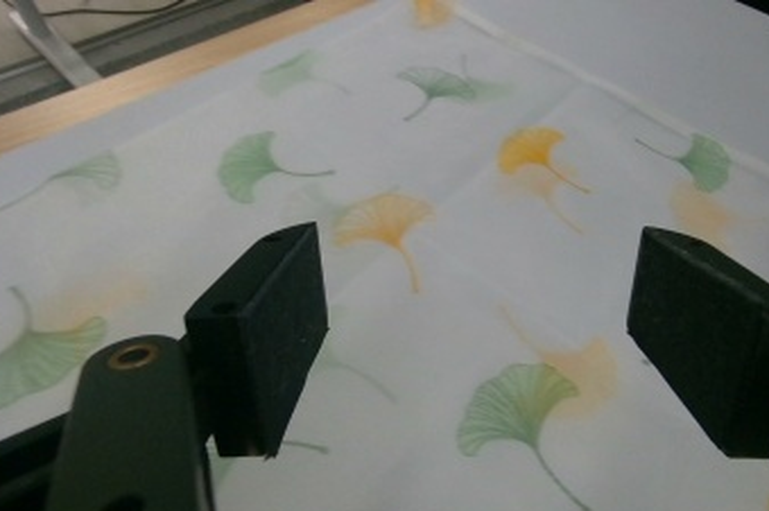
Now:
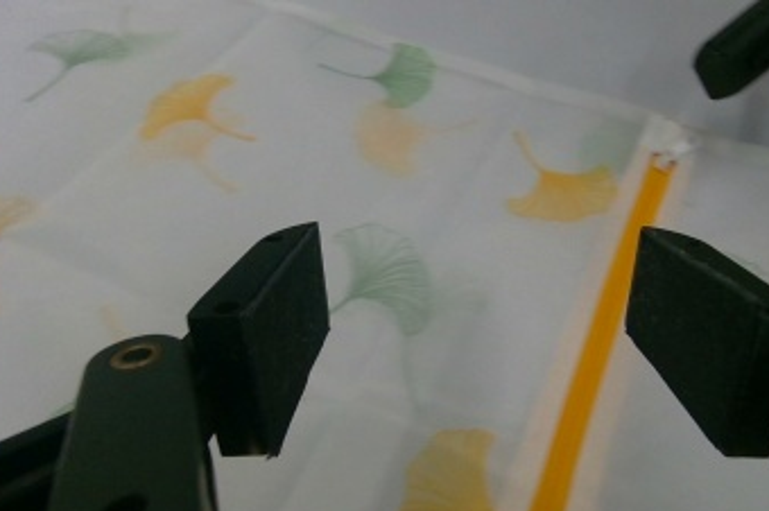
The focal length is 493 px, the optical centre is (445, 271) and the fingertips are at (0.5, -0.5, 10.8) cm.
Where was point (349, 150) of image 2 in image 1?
[671, 219]
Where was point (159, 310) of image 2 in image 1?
[541, 316]
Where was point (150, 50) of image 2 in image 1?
[493, 97]
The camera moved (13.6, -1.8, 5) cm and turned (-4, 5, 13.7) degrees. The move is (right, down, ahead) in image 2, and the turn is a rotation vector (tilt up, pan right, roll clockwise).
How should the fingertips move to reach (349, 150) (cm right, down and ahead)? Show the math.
Match in image 1: (671, 219)
Lens distortion: small
Without the rotation = (671, 219) rotated by (4, -5, -13.7) degrees = (602, 140)
Shift in x = 602 - 349 = 253 px
Pixels from centre = 602 - 445 = 157 px
Depth = (focal length * move right - pixels from centre * move ahead) / shift = (493 * 13.6 - 157 * 5) / 253 = (6704.8 - 785) / 253 = 5919.8 / 253 = 23.4 cm
Right of the camera = (x - centre x) * depth / focal length = (349 - 445) * 23.4 / 493 = -4.6 cm
Down from the camera = (y - centre y) * depth / focal length = (150 - 271) * 23.4 / 493 = -5.7 cm
Offset = (right, down, depth) - fingertips = (-4.6, -5.7, 23.4) - (0.5, -0.5, 10.8) = (-5.1, -5.2, 12.6) cm
Between the fingers? no
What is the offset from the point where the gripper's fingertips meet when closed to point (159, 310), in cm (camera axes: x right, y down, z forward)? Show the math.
Match in image 1: (541, 316)
Lens distortion: small
Without the rotation = (541, 316) rotated by (4, -5, -13.7) degrees = (501, 263)
Shift in x = 501 - 159 = 342 px
Pixels from centre = 501 - 445 = 56 px
Depth = (focal length * move right - pixels from centre * move ahead) / shift = (493 * 13.6 - 56 * 5) / 342 = (6704.8 - 280) / 342 = 6424.8 / 342 = 18.8 cm
Right of the camera = (x - centre x) * depth / focal length = (159 - 445) * 18.8 / 493 = -10.9 cm
Down from the camera = (y - centre y) * depth / focal length = (310 - 271) * 18.8 / 493 = 1.5 cm
Offset = (right, down, depth) - fingertips = (-10.9, 1.5, 18.8) - (0.5, -0.5, 10.8) = (-11.4, 2.0, 8.0) cm
Between the fingers? no
